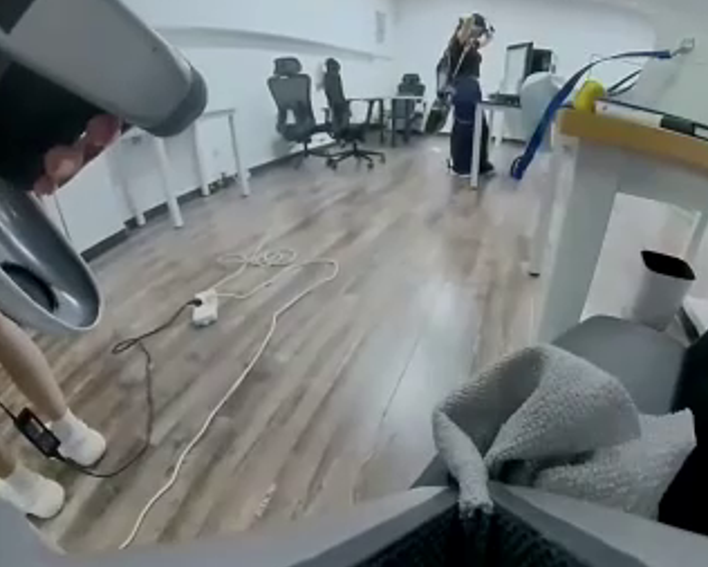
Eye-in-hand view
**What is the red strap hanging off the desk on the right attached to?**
The strap is blue, not red.

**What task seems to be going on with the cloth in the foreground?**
The cloth seems to be being held or moved by the gripper at the bottom of the view.

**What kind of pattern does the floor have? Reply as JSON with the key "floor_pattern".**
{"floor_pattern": "wood grain planks"}

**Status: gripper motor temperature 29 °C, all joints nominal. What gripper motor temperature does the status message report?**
The reported gripper motor temperature is 29 °C.

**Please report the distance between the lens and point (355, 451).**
83.0 cm.

